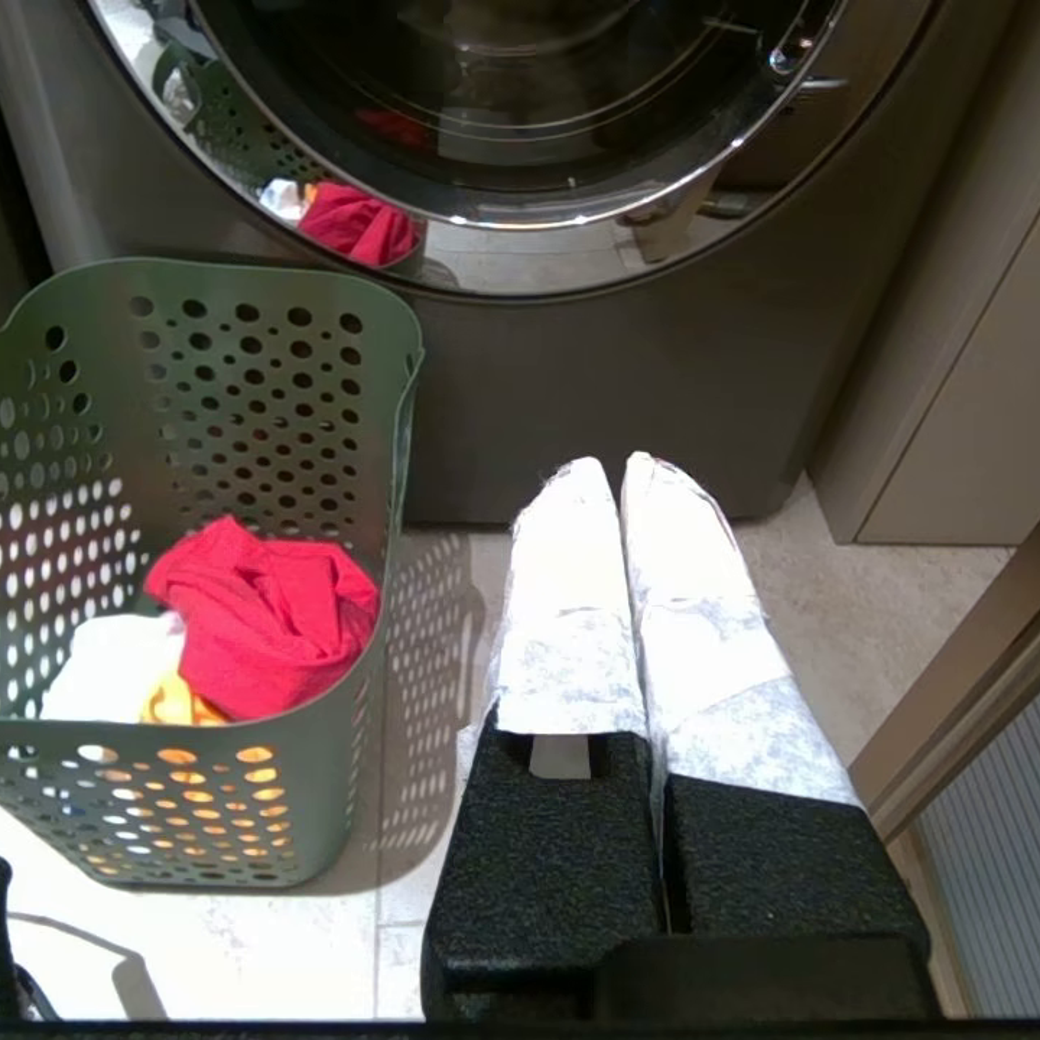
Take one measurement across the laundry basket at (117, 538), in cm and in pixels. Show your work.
Physical size ~ 42.4 cm
Opposite edges: (80, 866), (150, 261)
Size in pixels = sqrt((150 - 80)**2 + (866 - 261)**2) = 609 px
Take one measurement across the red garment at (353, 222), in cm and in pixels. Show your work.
Physical size ~ 7.5 cm
Opposite edges: (312, 202), (410, 251)
Size in pixels = sqrt((410 - 312)**2 + (251 - 202)**2) = 110 px
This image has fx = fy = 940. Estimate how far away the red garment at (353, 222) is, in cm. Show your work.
Depth = focal length * physical size / size in pixels = 940 * 7.5 / 110 = 64.1 cm
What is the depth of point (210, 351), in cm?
73.1
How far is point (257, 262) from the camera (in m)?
0.696
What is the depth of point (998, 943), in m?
0.566
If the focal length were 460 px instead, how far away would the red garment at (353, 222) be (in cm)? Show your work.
Depth = focal length * physical size / size in pixels = 460 * 7.5 / 110 = 31.4 cm
